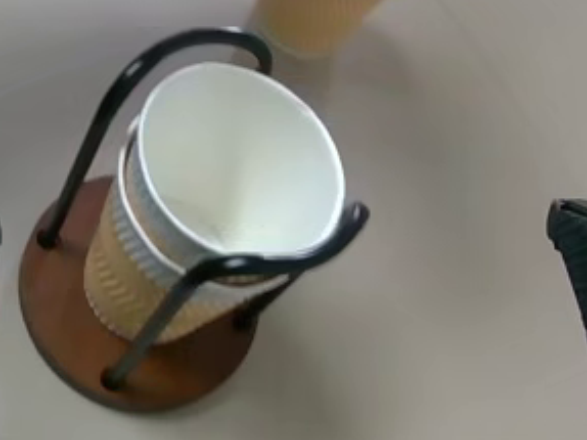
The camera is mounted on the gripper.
The distance from the camera to the spot at (585,177) is 50.9 cm.
Along the camera's viewing axis, the spot at (309,332) is 37.7 cm out.
The camera is separated from the spot at (324,1) by 41.7 cm.
Measured from the camera, the closer of the spot at (311,240) and the spot at (3,177) is the spot at (311,240).
The depth of the spot at (164,7) is 43.1 cm.
The range from the camera to the spot at (170,222) is 24.4 cm.
